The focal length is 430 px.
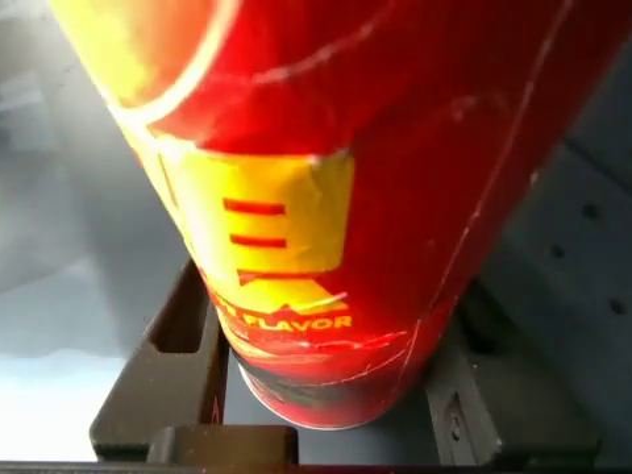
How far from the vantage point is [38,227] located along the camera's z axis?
0.654ft

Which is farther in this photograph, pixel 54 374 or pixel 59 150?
pixel 59 150

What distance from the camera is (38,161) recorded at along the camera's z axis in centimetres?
22.3

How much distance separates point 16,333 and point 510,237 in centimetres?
20.9

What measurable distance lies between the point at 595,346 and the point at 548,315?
0.059 ft

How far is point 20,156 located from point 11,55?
0.101m

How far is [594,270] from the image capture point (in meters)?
0.152

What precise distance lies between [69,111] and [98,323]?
0.141m

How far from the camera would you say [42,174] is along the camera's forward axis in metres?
0.217

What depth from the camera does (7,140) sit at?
23.2 cm

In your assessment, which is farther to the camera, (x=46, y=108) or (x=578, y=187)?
(x=46, y=108)

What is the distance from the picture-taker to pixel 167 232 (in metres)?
0.195

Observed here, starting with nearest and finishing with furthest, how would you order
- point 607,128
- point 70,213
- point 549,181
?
point 607,128 < point 549,181 < point 70,213

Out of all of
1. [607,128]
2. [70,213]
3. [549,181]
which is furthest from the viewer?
[70,213]

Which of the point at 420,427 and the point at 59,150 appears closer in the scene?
the point at 420,427

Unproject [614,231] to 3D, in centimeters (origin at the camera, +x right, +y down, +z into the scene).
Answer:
(9.2, -0.2, 13.8)

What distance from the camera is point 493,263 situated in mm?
181

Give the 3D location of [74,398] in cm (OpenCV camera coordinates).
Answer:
(-9.2, 6.1, 15.7)

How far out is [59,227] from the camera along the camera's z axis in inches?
7.83

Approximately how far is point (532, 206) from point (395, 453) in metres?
0.101

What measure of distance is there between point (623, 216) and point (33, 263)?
0.750 feet

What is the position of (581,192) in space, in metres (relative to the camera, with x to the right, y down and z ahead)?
(0.084, -0.014, 0.142)

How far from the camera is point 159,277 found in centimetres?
18.3
